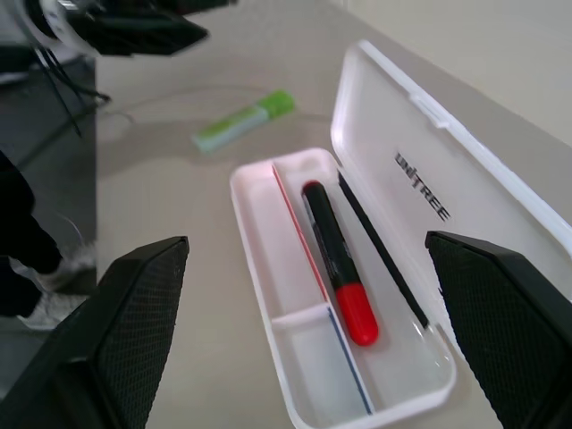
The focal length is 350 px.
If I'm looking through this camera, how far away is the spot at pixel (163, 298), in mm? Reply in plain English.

Looking through the camera, the spot at pixel (163, 298) is about 81 millimetres away.

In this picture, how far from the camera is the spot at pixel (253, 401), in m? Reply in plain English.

Relative to the camera, the spot at pixel (253, 401) sits at a depth of 0.192 metres.

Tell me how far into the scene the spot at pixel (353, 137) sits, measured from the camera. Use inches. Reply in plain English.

Seen from the camera, the spot at pixel (353, 137) lies at a depth of 10.5 inches.

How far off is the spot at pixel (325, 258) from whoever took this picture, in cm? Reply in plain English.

Relative to the camera, the spot at pixel (325, 258) sits at a depth of 23.1 centimetres.

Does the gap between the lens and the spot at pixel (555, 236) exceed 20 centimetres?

no

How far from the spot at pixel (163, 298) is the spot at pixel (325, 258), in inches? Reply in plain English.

The vector from the spot at pixel (325, 258) to the spot at pixel (163, 298) has a length of 6.3 inches.

